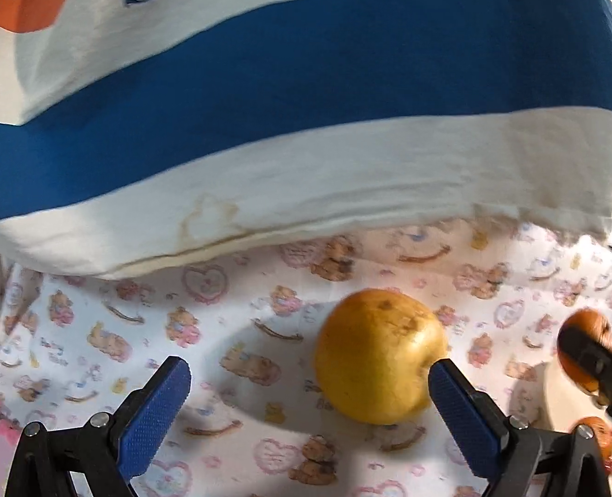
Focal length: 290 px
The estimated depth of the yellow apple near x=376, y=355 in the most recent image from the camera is 0.136 metres.
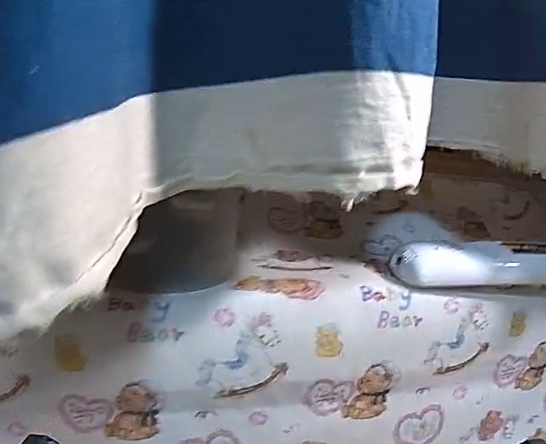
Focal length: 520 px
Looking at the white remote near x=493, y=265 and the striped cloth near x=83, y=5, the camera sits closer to the striped cloth.
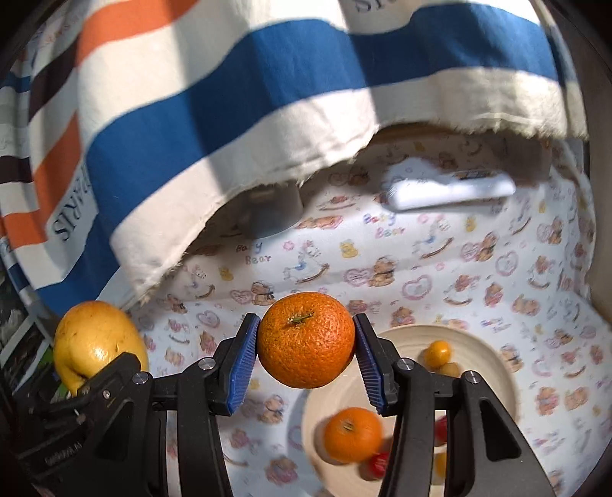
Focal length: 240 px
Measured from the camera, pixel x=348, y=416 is 0.149 metres away.
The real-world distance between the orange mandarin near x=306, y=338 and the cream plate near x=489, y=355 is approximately 0.201 metres.
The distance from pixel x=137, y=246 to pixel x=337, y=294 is 0.197 metres.
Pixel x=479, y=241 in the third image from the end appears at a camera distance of 0.178 metres.
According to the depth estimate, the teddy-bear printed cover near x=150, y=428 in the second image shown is 0.251 metres from the camera.
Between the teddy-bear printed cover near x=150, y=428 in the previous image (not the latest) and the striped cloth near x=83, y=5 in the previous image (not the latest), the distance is 0.208 metres.
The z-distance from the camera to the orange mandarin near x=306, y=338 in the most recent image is 0.095 metres.
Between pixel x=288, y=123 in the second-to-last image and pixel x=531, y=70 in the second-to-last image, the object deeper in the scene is pixel x=531, y=70 in the second-to-last image.
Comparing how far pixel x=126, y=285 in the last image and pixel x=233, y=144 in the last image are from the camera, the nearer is pixel x=233, y=144 in the last image.
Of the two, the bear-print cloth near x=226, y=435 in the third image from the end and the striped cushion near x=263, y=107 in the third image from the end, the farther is the bear-print cloth.
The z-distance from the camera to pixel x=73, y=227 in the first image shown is 0.105 metres.
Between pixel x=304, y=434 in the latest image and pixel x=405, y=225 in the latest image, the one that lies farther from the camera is pixel x=405, y=225 in the latest image.
